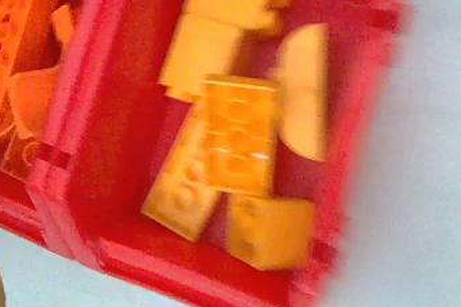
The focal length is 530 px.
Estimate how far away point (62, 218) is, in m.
0.231
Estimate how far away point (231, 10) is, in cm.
25.8
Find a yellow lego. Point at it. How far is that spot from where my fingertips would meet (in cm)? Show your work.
Where the fingertips would meet: at (257, 286), depth ~ 9.4 cm
Yellow lego: at (268, 234), depth ~ 24.5 cm
Ahead = object depth - fingertip depth = 24.5 - 9.4 = 15.1 cm
Right of the fingertips ~ 0.8 cm
Down from the fingertips ~ 3.0 cm
Straight-line distance = sqrt(ahead**2 + right**2 + down**2) = sqrt(15.1**2 + 0.8**2 + 3.0**2) = 15.4 cm
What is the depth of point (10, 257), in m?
0.311
